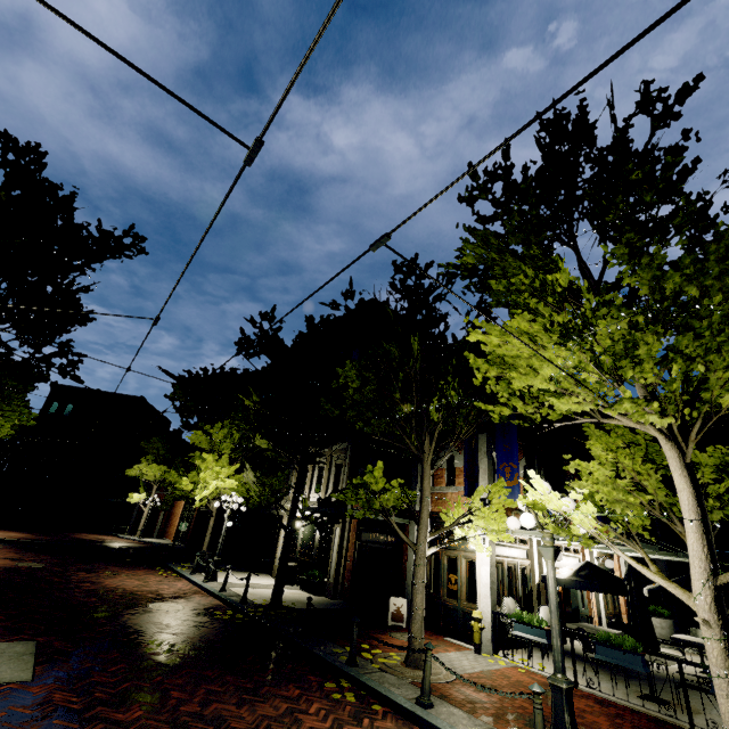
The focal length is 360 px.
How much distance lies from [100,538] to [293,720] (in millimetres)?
32925

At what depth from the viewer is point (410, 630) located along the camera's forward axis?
8.19 metres

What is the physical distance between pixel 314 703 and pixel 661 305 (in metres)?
8.13

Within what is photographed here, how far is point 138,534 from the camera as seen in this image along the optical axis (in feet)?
111

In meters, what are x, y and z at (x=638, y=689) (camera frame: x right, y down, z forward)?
(6.31, 7.49, 8.40)

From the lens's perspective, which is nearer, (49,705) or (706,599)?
(706,599)

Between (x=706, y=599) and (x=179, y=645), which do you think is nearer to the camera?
(x=706, y=599)

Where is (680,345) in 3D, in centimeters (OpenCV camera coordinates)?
(393, -23, 454)

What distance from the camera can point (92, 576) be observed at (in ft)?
45.2

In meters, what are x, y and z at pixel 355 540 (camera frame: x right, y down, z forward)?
(-0.36, 7.49, 15.52)

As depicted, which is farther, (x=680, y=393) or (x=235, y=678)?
(x=235, y=678)

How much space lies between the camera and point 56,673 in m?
5.84

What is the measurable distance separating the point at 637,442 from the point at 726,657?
3.03m

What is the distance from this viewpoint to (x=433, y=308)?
35.8 ft

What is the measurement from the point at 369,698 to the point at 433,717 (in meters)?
1.30

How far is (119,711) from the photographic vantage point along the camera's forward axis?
500 centimetres

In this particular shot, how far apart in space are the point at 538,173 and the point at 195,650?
12156mm

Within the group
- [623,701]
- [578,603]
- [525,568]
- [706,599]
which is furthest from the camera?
[578,603]

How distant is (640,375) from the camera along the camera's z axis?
4691mm

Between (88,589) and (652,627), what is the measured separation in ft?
51.9

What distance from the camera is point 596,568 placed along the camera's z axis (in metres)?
11.0

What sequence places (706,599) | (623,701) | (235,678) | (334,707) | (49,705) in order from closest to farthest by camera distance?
1. (706,599)
2. (49,705)
3. (334,707)
4. (235,678)
5. (623,701)

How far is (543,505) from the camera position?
19.6ft
